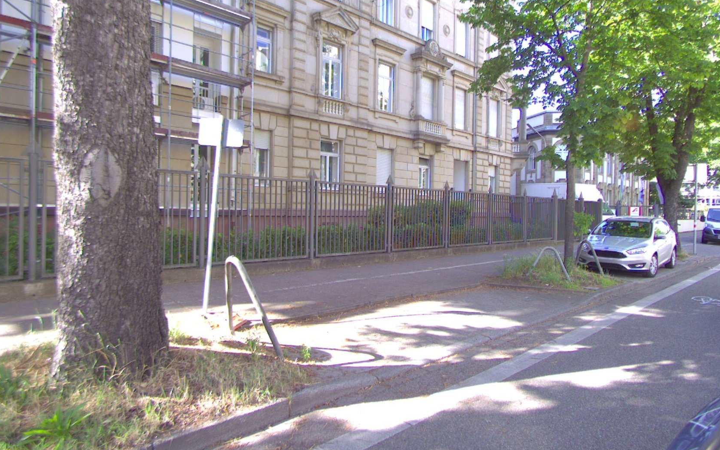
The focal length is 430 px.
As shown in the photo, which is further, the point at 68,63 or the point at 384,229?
the point at 384,229

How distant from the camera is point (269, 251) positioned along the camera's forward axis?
9358mm

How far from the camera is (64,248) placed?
300 cm

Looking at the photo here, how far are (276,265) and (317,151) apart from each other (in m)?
8.52

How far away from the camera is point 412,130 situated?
20.6m

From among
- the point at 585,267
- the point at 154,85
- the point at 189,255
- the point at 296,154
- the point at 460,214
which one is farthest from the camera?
the point at 296,154

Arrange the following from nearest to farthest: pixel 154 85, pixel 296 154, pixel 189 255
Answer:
pixel 154 85
pixel 189 255
pixel 296 154

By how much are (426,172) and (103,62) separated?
66.3ft

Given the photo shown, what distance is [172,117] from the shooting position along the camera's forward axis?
1319 centimetres

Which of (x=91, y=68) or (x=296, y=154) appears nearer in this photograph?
(x=91, y=68)

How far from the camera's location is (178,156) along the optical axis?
43.6 feet

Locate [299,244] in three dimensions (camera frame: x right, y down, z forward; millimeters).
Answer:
(-1444, 432, 10178)

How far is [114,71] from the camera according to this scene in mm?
2993

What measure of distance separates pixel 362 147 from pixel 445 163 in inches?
241

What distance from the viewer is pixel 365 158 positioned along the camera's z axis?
18460 mm

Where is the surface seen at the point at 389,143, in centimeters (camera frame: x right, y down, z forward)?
(138, -364, 1966)

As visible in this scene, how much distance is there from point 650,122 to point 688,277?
314 inches

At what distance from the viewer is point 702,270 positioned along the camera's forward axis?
1184cm

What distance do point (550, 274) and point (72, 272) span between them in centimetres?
847

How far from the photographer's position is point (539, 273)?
9028 millimetres

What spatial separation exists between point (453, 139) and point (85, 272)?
21.7 m

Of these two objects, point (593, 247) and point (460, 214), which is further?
point (460, 214)

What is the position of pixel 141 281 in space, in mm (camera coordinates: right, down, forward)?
(-3687, 922, 7253)
